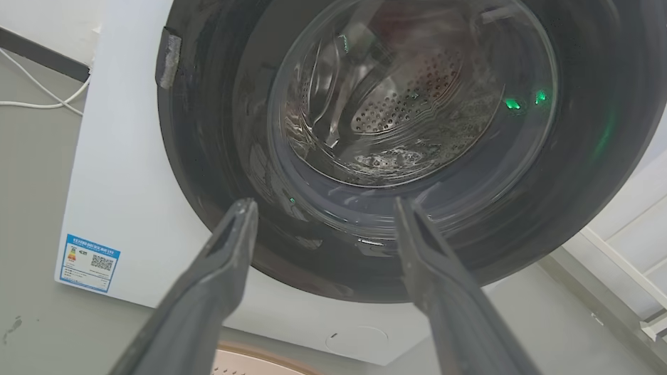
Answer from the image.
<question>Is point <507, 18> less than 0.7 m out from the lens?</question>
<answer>yes</answer>
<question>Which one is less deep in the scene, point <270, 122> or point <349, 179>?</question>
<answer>point <270, 122></answer>
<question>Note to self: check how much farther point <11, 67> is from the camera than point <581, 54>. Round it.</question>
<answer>0.49 m</answer>
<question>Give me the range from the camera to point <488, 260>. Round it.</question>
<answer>0.46 m</answer>
